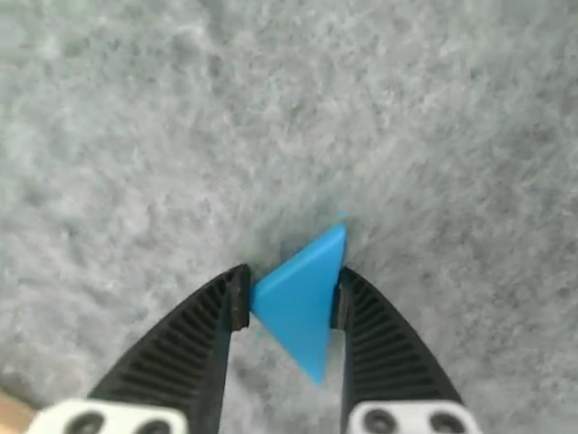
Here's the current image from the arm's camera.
### Estimate how far from the lens the surface at (x=311, y=129) is. Measure in cm.
Approx. 11.3 cm

### Now find how far the surface at (x=391, y=17) is from the surface at (x=219, y=394). Measure in cm.
Approx. 10.2 cm

### am i right that the surface at (x=219, y=394) is further from camera than the surface at (x=71, y=299)
Answer yes or no.
No

### So how far is the surface at (x=71, y=299) from the surface at (x=537, y=286), in cm?
Approx. 14.6 cm

### How do the surface at (x=537, y=286) and the surface at (x=21, y=124) compare, which is closer to the camera?
The surface at (x=21, y=124)

### What depth does the camera see the surface at (x=353, y=97) at, in cm?
Approx. 11.1 cm

### What distance separates the surface at (x=391, y=17) from the camera, in cm?
Approx. 10.5 cm

